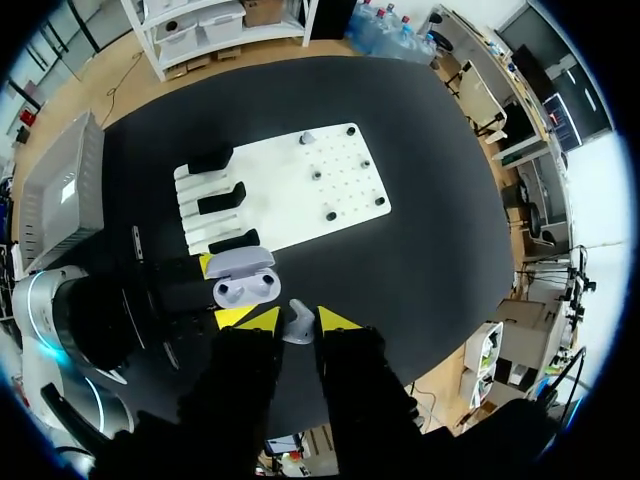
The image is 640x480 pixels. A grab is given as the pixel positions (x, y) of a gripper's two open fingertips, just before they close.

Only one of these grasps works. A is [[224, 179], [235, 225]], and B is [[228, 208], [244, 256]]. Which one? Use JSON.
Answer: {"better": "A", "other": "finger_hits_object"}

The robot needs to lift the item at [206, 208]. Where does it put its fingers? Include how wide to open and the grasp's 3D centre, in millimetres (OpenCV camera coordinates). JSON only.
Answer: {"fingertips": [[221, 188], [228, 218]], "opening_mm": 42, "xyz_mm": [-107, -39, 257]}

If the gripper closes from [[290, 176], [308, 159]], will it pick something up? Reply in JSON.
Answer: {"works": false, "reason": "misses"}

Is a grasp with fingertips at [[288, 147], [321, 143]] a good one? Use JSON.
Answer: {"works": true}

